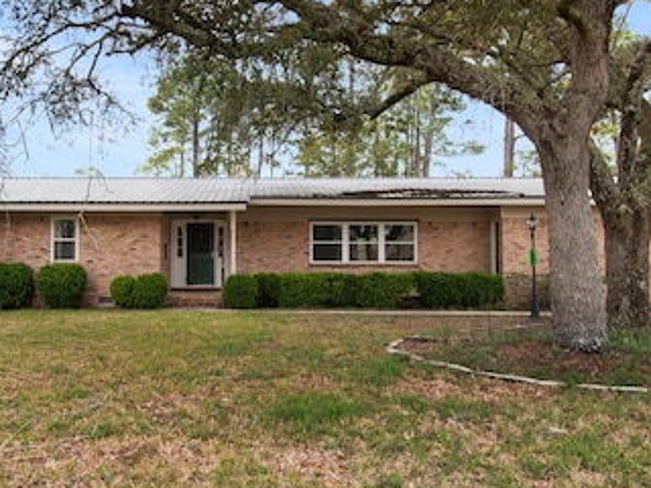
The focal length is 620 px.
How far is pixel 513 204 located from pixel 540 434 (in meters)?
11.0

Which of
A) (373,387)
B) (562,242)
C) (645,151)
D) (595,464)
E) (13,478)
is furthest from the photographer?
(645,151)

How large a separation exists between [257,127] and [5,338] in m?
5.14

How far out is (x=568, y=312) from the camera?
7068 millimetres

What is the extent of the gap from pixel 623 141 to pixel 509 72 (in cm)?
211

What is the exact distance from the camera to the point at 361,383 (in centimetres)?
594

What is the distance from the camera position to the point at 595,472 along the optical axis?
388 centimetres

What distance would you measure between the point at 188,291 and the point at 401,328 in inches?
263

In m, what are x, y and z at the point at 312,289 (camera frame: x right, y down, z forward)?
(-0.36, 1.05, 14.08)

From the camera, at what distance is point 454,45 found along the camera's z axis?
25.7ft

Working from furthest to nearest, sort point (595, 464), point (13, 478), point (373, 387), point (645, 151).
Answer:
point (645, 151) > point (373, 387) > point (595, 464) > point (13, 478)

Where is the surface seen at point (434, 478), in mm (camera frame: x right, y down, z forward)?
(611, 1365, 3665)

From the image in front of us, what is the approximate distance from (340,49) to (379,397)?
12.9 feet

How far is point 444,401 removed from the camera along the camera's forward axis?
533 centimetres

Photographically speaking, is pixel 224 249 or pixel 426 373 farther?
pixel 224 249

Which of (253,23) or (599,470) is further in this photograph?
(253,23)

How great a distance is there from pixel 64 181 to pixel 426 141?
18381 mm

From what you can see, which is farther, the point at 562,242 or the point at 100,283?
the point at 100,283

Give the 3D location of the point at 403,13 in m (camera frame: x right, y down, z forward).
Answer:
(1.03, -3.17, 8.66)

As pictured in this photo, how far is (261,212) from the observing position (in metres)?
15.5

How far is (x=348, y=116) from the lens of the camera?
26.7ft

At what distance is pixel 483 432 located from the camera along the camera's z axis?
4558mm

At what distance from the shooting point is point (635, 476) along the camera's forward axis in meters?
3.83
